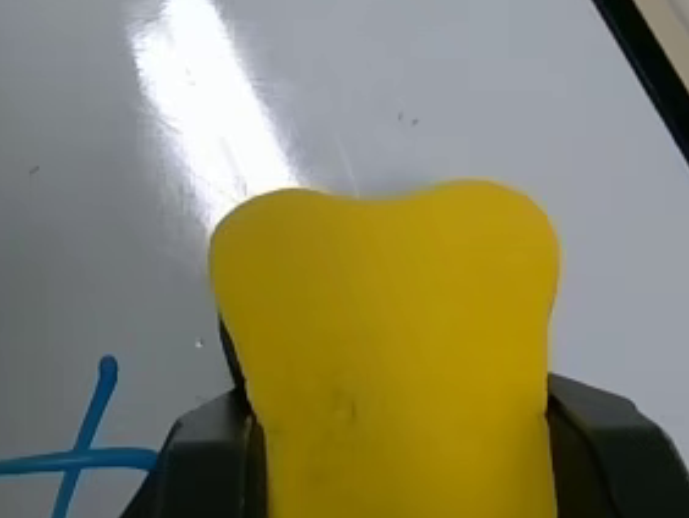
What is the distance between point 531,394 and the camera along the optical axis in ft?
0.296

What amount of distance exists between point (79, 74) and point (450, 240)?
62 millimetres

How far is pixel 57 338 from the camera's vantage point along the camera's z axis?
0.120 m

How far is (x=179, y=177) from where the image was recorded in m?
0.127

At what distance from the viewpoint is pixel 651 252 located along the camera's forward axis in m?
0.130

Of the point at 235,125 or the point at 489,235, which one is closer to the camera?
the point at 489,235

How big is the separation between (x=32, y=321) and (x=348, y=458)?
5.4 cm

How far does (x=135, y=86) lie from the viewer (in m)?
0.131

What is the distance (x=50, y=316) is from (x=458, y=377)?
5.7 centimetres

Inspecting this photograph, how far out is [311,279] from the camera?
9.4 cm

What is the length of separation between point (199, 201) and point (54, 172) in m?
0.019

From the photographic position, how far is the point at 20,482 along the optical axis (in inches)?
4.49

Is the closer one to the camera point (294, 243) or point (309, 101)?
point (294, 243)

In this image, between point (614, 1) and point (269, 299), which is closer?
point (269, 299)

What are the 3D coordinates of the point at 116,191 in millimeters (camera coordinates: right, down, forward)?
(-30, -9, 126)

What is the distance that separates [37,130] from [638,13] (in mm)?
87

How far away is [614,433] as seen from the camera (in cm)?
8.2

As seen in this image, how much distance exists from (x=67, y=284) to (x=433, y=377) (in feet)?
0.179

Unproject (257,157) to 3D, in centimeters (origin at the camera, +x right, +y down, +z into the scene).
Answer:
(-1.2, -1.3, 12.9)

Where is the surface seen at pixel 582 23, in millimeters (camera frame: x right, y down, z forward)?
(33, -33, 140)

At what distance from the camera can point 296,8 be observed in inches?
5.36
